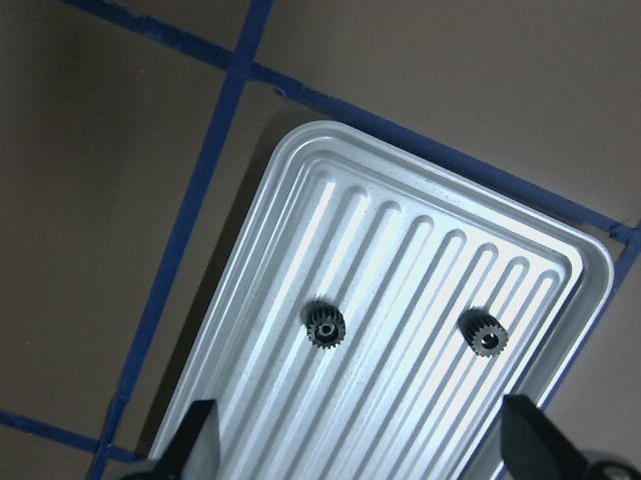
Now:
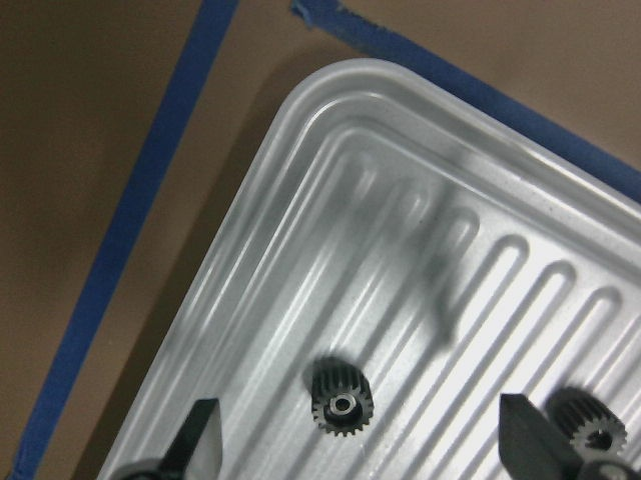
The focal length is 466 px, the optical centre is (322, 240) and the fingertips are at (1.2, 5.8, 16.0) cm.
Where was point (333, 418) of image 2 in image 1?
[321, 338]
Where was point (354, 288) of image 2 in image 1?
[327, 256]
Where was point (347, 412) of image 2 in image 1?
[329, 333]
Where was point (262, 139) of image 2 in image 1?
[264, 171]
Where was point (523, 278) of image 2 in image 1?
[433, 241]
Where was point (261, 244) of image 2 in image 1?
[268, 233]
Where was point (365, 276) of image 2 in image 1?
[333, 248]
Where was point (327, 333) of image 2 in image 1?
[313, 286]
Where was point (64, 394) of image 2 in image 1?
[149, 338]
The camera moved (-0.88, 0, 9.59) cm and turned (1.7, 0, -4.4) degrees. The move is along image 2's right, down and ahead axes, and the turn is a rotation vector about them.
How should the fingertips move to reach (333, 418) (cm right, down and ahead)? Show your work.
Match in image 1: (321, 338)
Lens distortion: small
With the camera's turn undone = (321, 338) rotated by (-1.7, 0, 4.4) degrees = (313, 352)
Parallax in y = 352 − 418 = -66 px
Pixels from centre = 352 − 240 = 112 px
Depth = (focal length × move down − pixels from centre × move ahead) / parallax = (466 × 0 − 112 × 9.59) / (-66) = (0 − 1074.08) / (-66) = -1074.08 / (-66) = 16.3 cm
Right of the camera = (x − centre x) × depth / focal length = (333 − 322) × 16.3 / 466 = 0.4 cm
Down from the camera = (y − centre y) × depth / focal length = (418 − 240) × 16.3 / 466 = 6.2 cm
From the fingertips = (right, down, depth) − fingertips = (0.4, 6.2, 16.3) − (1.2, 5.8, 16.0) = (-0.8, 0.4, 0.3) cm
Is that point where the fingertips would close? yes
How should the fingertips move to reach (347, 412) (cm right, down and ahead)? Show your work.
Match in image 1: (329, 333)
Lens distortion: small
With the camera's turn undone = (329, 333) rotated by (-1.7, 0, 4.4) degrees = (321, 348)
Parallax in y = 348 − 412 = -64 px
Pixels from centre = 348 − 240 = 108 px
Depth = (focal length × move down − pixels from centre × move ahead) / parallax = (466 × 0 − 108 × 9.59) / (-64) = (0 − 1035.72) / (-64) = -1035.72 / (-64) = 16.2 cm
Right of the camera = (x − centre x) × depth / focal length = (347 − 322) × 16.2 / 466 = 0.9 cm
Down from the camera = (y − centre y) × depth / focal length = (412 − 240) × 16.2 / 466 = 6.0 cm
From the fingertips = (right, down, depth) − fingertips = (0.9, 6.0, 16.2) − (1.2, 5.8, 16.0) = (-0.3, 0.2, 0.2) cm
Is that point where the fingertips would close? yes
